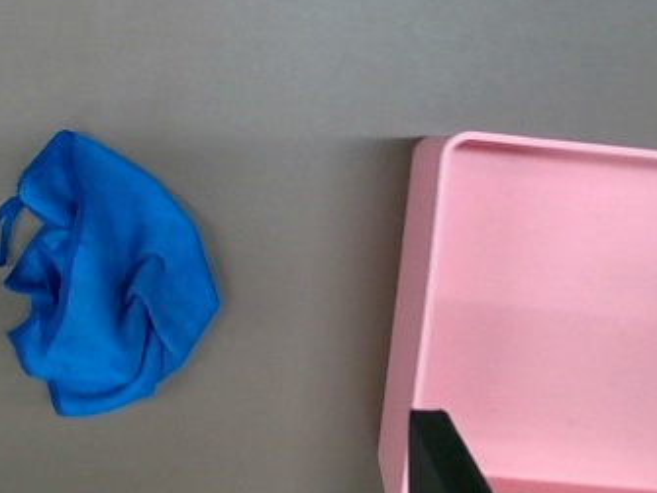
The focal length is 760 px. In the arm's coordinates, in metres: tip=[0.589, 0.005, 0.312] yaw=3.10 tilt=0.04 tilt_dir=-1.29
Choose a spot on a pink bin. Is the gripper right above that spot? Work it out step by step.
Pink bin: pixel (646, 325)
Where the gripper would land: (225, 205)
Offset right in the image ≈ 0.274 m
Offset up in the image ≈ -0.082 m
Image right, in the arm's axes = (cos(yaw), sin(yaw)) = (cos(3.10), sin(3.10)) = (-0.999, 0.042)
Image up, in the arm's axes = (-sin(yaw), cos(yaw)) = (-0.042, -0.999)
Move = offset right × image right + offset up × image up = 0.274 × (-0.999, 0.042) + (-0.082) × (-0.042, -0.999) = (-0.270, 0.093) m
Goal = tip + move = (0.589, 0.005) + (-0.270, 0.093) = (0.319, 0.098) m
Length of the move = √((-0.270)² + 0.093²) = 0.286 m
Lined up (within 0.02 m)? 0.286 ≥ 0.02, so no
